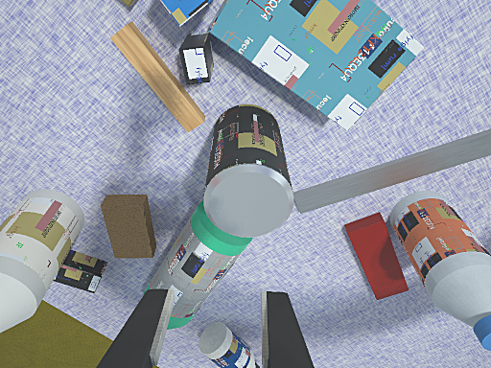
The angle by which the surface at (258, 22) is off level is 0°.
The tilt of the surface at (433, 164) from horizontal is 0°.
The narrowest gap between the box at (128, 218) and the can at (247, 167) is 98 mm.
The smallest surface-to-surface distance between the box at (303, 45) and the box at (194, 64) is 10 mm.
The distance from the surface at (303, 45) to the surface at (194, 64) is 82 mm.
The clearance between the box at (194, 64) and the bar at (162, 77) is 21 mm.
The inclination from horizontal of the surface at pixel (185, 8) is 0°.
